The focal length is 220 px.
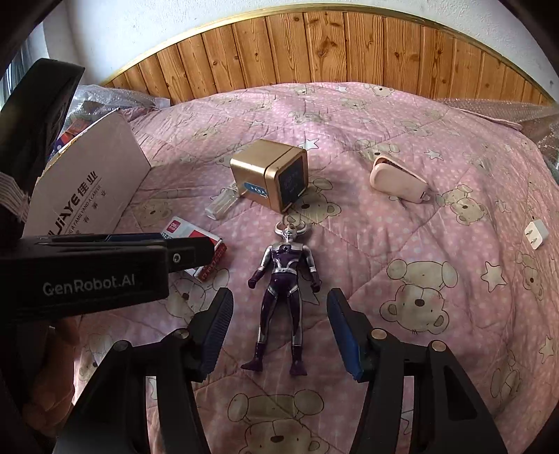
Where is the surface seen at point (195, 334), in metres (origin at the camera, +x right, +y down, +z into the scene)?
(-0.034, 0.040, 0.077)

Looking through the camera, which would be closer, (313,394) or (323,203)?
(313,394)

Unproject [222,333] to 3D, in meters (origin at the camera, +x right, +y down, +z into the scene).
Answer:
(-0.028, 0.048, 0.097)

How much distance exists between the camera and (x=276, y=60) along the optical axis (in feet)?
1.323

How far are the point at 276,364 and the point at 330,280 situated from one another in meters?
0.069

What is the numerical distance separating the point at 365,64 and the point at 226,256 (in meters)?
0.524

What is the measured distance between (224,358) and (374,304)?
106 mm

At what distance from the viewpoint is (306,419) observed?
0.303 feet

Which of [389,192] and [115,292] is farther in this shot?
[389,192]

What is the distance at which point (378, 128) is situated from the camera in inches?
10.55

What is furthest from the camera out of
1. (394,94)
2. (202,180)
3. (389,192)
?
(394,94)

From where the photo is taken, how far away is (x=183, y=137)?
340 mm

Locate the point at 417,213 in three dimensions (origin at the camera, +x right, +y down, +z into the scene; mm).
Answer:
(128, -22, 169)

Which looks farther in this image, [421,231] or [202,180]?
[202,180]

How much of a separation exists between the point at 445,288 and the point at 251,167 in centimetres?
17.8

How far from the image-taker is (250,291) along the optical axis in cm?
15.0

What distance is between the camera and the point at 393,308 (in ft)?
0.413

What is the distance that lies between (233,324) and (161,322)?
6.1 cm

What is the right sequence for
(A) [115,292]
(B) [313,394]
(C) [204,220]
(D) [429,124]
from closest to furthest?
(A) [115,292] < (B) [313,394] < (C) [204,220] < (D) [429,124]

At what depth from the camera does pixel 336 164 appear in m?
0.216

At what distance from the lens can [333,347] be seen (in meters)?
0.118

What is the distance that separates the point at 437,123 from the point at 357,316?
40.6cm

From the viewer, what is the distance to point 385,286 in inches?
5.37
